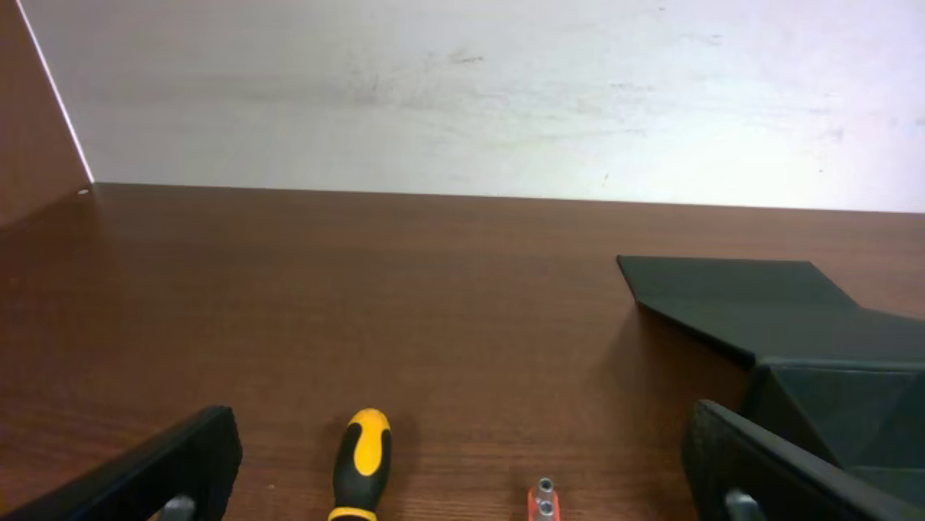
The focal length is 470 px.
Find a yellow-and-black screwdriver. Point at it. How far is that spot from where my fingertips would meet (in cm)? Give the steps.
Where the fingertips would meet: pixel (459, 428), depth ≈ 9.5 cm
Yellow-and-black screwdriver: pixel (364, 455), depth ≈ 24.9 cm
Forward = object depth − fingertip depth = 24.9 − 9.5 = 15.4 cm
Right of the fingertips ≈ -5.2 cm
Down from the fingertips ≈ 6.9 cm
Total distance = √(forward² + right² + down²) = √(15.4² + (-5.2)² + 6.9²) = 17.7 cm
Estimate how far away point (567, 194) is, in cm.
62.1
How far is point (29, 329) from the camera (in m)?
0.381
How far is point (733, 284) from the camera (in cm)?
45.5
